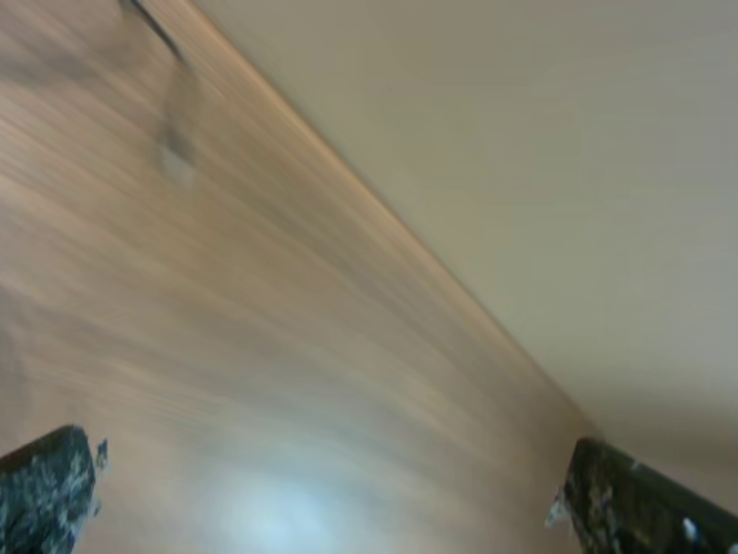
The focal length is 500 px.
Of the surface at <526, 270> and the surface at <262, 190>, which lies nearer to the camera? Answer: surface at <262, 190>
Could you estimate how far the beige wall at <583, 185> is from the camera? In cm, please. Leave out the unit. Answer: 41.9
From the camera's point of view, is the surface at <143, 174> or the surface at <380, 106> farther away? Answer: surface at <380, 106>
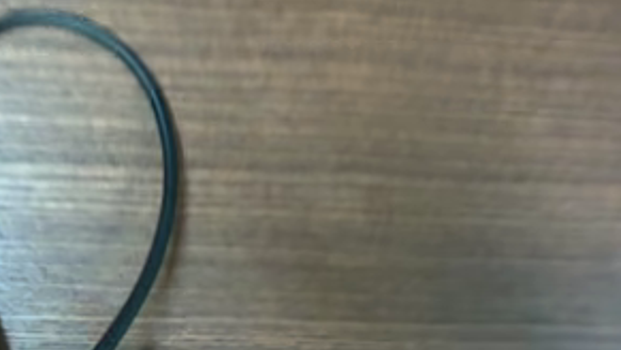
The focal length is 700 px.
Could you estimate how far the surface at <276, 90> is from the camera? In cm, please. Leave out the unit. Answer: 16.9
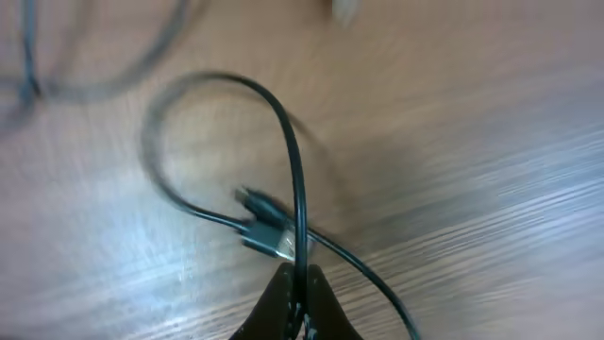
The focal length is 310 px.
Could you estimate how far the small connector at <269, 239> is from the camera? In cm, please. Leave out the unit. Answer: 14.7
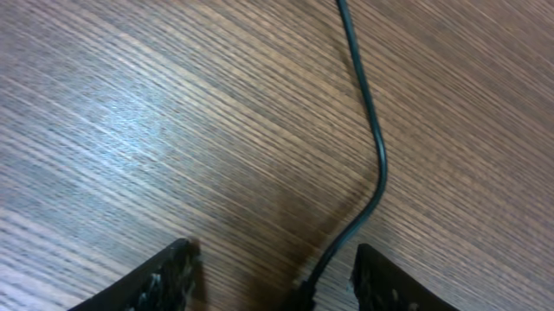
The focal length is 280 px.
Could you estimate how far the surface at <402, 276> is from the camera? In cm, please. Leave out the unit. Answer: 6.9
